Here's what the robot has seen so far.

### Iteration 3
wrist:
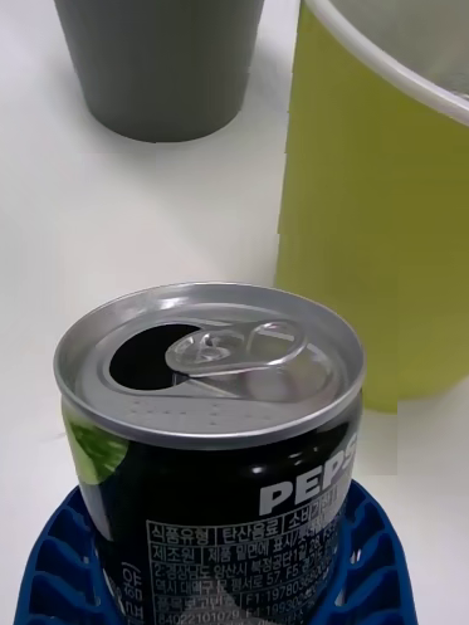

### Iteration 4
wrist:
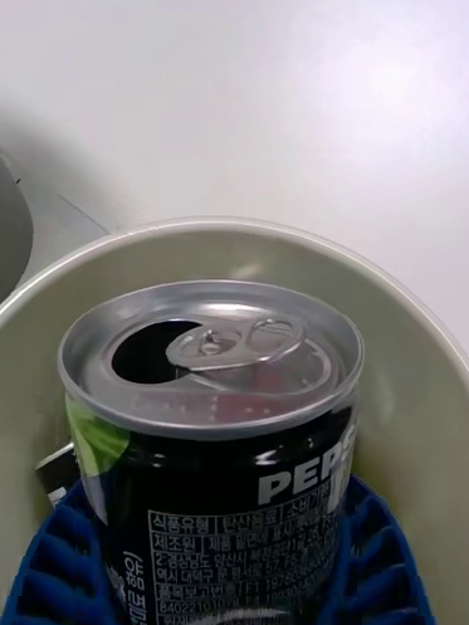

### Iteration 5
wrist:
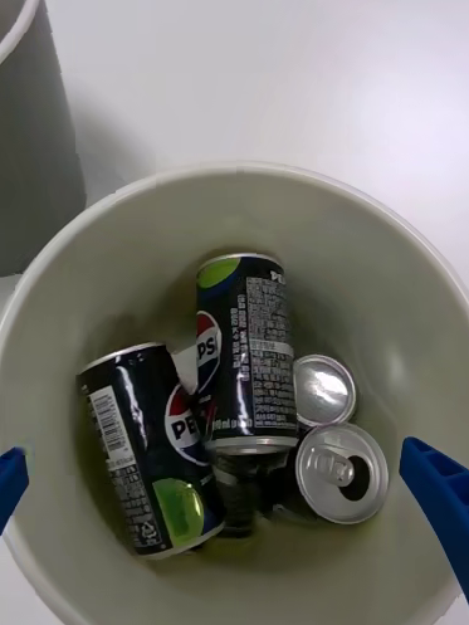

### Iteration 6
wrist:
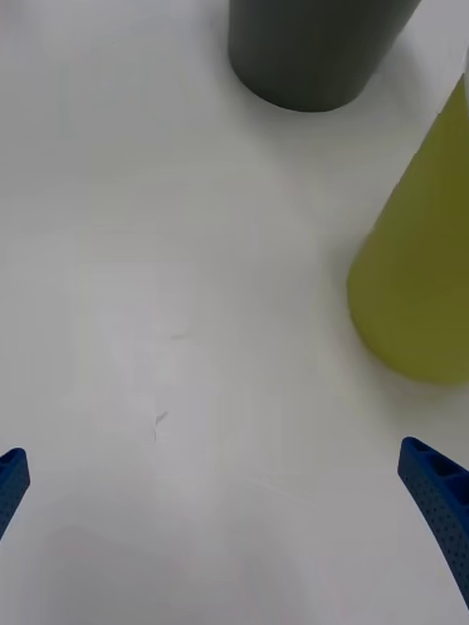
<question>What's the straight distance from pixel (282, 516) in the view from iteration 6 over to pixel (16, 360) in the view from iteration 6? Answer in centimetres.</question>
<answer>22.9 cm</answer>
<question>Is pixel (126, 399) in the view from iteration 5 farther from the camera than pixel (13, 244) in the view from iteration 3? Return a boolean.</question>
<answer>false</answer>
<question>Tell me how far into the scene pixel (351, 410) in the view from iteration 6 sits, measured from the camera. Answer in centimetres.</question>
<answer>40.4 cm</answer>
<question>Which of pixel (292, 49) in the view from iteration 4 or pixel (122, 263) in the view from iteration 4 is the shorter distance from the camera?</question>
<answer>pixel (122, 263) in the view from iteration 4</answer>
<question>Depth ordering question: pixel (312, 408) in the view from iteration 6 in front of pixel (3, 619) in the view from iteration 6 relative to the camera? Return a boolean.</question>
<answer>false</answer>
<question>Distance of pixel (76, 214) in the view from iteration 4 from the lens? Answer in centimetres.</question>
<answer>42.9 cm</answer>
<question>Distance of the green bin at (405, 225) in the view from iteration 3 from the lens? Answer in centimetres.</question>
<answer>18.7 cm</answer>
